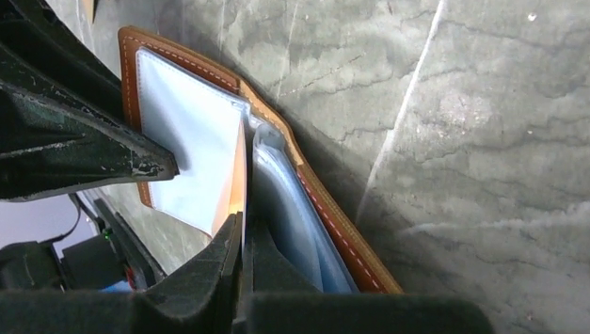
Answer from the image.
How much distance separates the camera from the point at <256, 285>, in cm? A rough figure will do.

The point at <256, 285> sits about 8 cm away.

In this picture, how far from the camera is the point at <395, 98>, in cm? A rough figure will do.

It's about 9 cm away.

The point at <213, 70> closer than 9 cm to the lens?

No.

What is the depth value of the point at <41, 194>, in cm? A rough figure will do.

It's 17 cm away.

Need depth of the point at <45, 144> from the camera. I need it in cm. A rough figure will do.

Estimated at 16 cm.

